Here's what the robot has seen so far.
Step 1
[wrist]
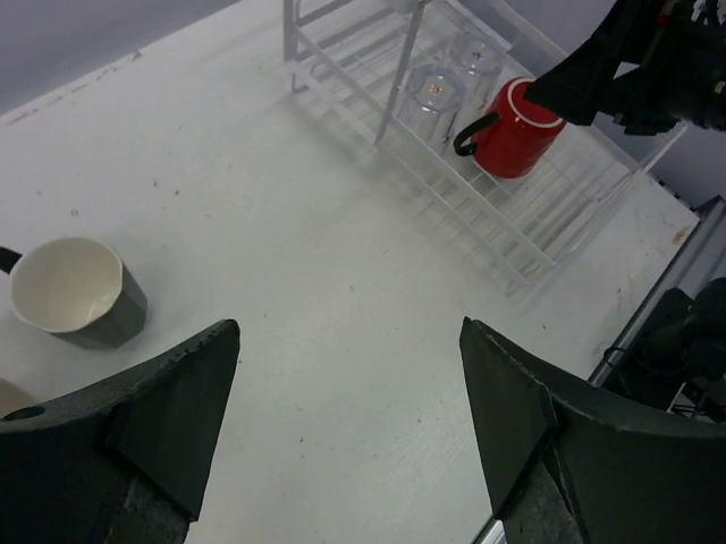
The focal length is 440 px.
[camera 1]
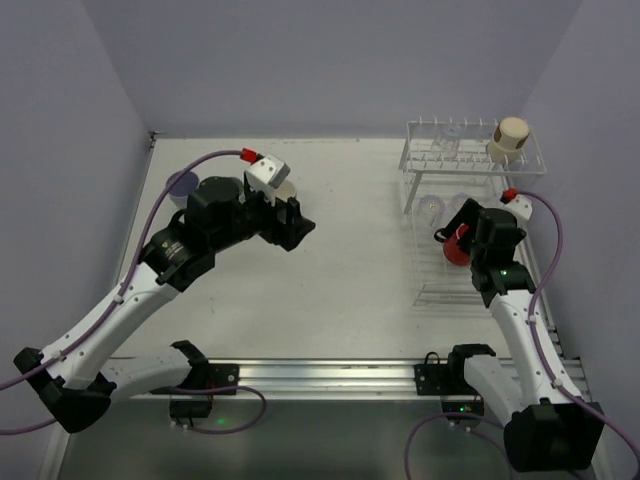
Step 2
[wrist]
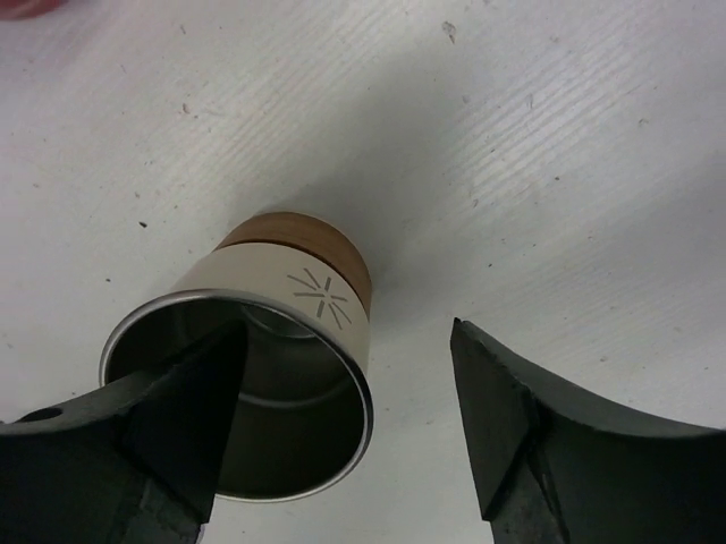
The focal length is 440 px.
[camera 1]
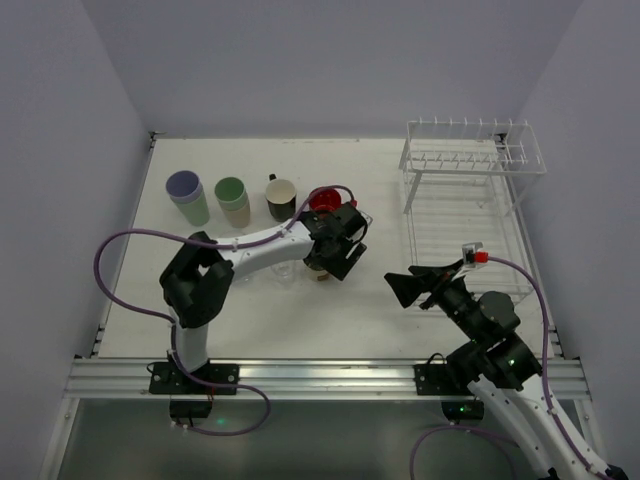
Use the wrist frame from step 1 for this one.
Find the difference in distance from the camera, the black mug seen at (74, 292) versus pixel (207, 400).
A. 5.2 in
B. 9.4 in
B.
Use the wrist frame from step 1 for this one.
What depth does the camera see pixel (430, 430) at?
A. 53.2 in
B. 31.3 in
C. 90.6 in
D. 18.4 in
D.
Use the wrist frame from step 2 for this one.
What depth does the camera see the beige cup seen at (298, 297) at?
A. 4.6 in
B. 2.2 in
A.
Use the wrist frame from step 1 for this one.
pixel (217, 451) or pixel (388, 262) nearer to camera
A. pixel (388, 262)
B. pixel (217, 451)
B.
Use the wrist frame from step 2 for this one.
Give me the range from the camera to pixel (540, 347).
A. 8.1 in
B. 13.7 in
A.
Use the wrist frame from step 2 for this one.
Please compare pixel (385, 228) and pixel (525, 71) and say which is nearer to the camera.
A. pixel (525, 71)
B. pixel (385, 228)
A.
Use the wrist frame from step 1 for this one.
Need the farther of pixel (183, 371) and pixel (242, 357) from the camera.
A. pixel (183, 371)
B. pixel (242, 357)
B.
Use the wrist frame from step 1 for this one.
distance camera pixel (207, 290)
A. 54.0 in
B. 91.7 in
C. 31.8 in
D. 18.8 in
D.
